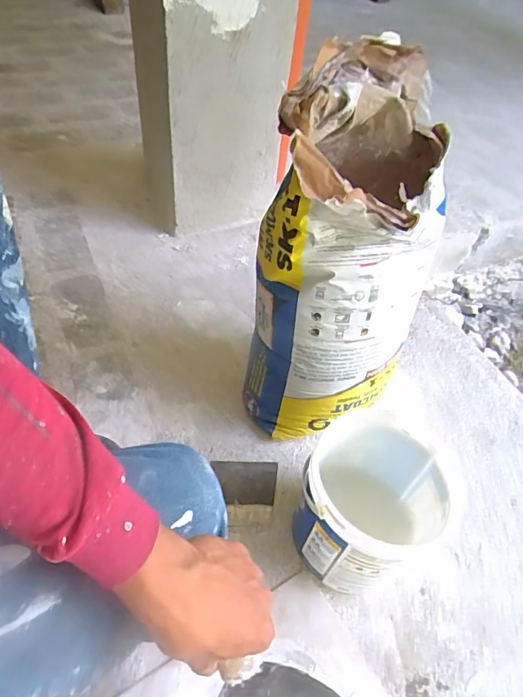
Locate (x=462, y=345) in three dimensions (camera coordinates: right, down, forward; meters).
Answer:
(0.389, -0.006, 0.907)

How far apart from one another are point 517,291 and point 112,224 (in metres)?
1.10

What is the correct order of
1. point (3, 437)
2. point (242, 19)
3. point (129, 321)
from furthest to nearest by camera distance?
point (129, 321) → point (242, 19) → point (3, 437)

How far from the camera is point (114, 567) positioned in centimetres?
30.3

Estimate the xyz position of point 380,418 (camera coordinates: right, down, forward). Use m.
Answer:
(0.151, 0.090, 0.598)

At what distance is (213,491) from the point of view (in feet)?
1.52

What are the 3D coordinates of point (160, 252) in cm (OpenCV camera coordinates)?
(-22.2, -20.9, 102.5)

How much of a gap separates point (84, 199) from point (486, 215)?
0.98m

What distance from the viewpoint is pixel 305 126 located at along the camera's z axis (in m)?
0.43

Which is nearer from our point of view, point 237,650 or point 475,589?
point 237,650

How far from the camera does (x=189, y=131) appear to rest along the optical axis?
91.0 centimetres

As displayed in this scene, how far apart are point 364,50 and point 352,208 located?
0.17 metres

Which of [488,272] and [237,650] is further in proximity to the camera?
[488,272]

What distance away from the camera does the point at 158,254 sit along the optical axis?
1023 mm

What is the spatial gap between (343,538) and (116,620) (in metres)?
0.25

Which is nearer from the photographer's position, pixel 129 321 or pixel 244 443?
pixel 244 443

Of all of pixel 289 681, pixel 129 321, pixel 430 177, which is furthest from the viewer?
pixel 129 321

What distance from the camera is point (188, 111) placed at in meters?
0.88

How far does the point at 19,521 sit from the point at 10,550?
2.79 inches

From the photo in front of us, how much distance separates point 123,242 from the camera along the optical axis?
1.04 metres

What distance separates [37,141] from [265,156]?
2.140ft

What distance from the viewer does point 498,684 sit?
1.893 feet

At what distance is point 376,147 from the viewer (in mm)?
564
